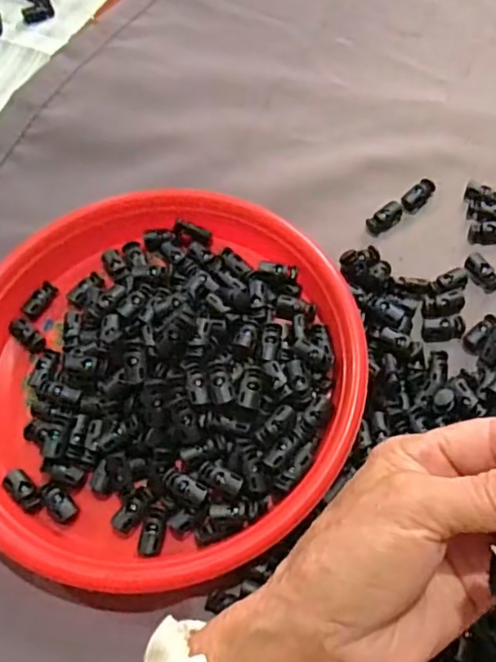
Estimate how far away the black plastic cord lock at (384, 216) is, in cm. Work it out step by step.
Endpoints: (367, 231), (402, 205)
True size ≈ 3.2 cm
Size in pixels = √((402 - 367)² + (231 - 205)²) = 44 px
Focal length ≈ 630 px
Distance = focal length × true size / size in pixels = 630 × 3.2 / 44 = 45.8 cm
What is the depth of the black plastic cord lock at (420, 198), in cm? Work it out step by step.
Endpoints: (403, 208), (433, 182)
True size ≈ 3.0 cm
Size in pixels = √((433 - 403)² + (208 - 182)²) = 40 px
Distance = focal length × true size / size in pixels = 630 × 3.0 / 40 = 47.2 cm
